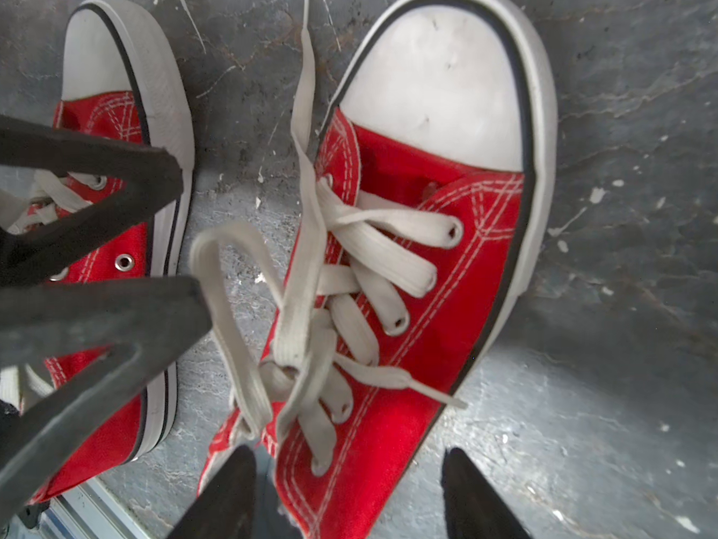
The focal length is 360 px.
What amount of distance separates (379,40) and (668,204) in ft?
0.37

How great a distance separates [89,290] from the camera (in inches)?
2.67

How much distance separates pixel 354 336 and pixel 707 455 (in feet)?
0.42

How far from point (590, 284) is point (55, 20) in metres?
0.38

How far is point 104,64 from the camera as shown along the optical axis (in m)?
0.18

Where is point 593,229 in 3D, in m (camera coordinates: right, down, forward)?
(0.088, -0.014, 0.137)

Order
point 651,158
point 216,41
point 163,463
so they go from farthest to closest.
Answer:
point 163,463 → point 216,41 → point 651,158

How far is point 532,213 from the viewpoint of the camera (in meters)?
0.11

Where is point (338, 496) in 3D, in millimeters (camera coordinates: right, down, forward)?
(-6, 64, 112)

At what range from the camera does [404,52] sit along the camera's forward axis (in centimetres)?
10.8

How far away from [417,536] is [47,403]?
0.17 meters

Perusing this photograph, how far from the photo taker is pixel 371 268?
0.12 meters

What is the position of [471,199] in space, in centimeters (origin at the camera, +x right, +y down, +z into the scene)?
(3.4, -2.0, 11.1)

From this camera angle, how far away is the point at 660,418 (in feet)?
0.44

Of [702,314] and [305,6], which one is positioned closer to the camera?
[702,314]

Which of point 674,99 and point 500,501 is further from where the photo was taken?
point 674,99

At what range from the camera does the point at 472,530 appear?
0.244 feet

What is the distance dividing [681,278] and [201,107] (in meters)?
0.24

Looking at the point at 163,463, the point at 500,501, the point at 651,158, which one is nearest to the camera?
the point at 500,501

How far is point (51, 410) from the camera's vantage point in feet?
0.22

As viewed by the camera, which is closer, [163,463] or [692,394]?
[692,394]

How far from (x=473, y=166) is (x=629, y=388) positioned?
99mm

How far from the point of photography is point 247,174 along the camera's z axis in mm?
199
